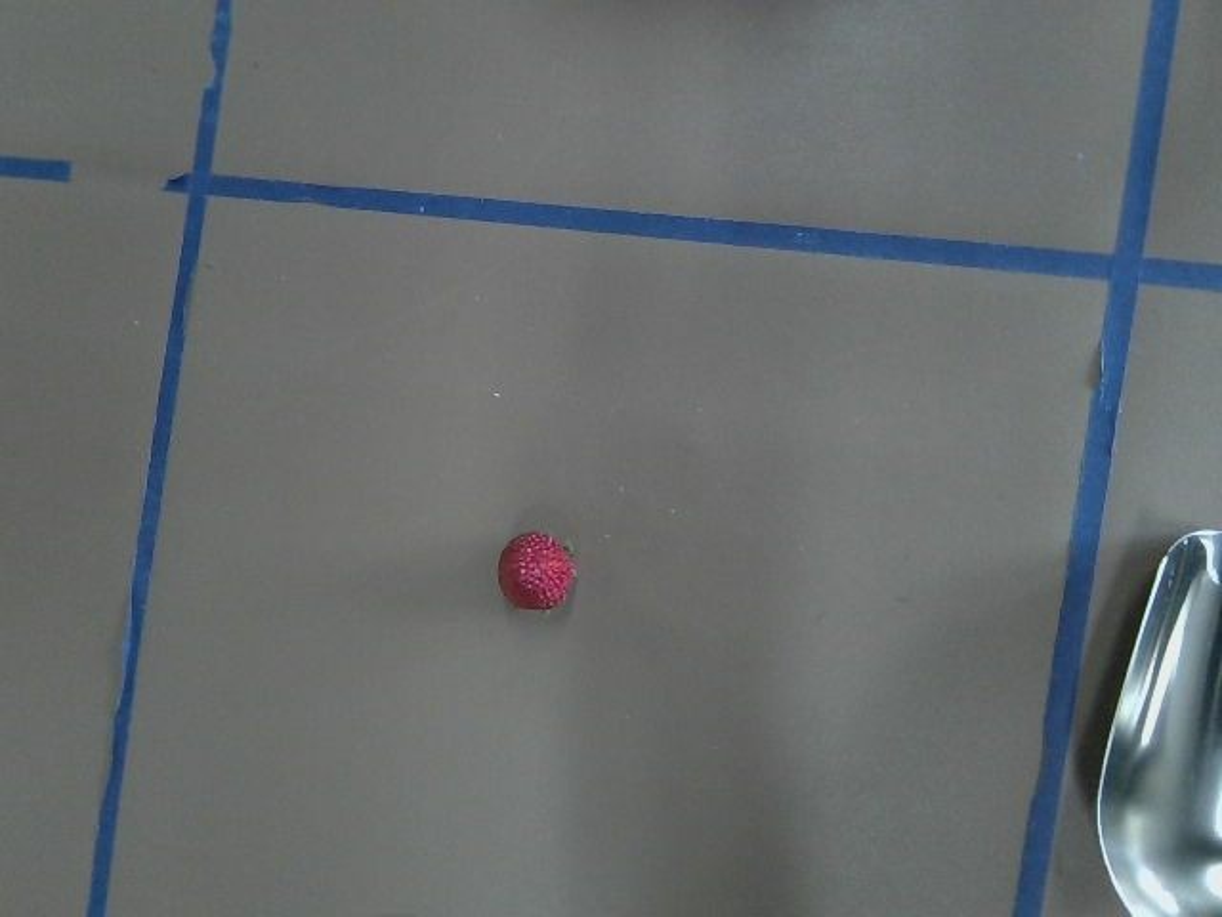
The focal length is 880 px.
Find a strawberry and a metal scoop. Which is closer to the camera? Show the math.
Strawberry: at (539, 570), depth ≈ 35.2 cm
Metal scoop: at (1165, 746), depth ≈ 31.9 cm
Compare the depths: 31.9 < 35.2
Answer: metal scoop
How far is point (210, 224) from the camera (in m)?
0.411
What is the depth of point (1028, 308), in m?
0.341
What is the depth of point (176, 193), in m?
0.415
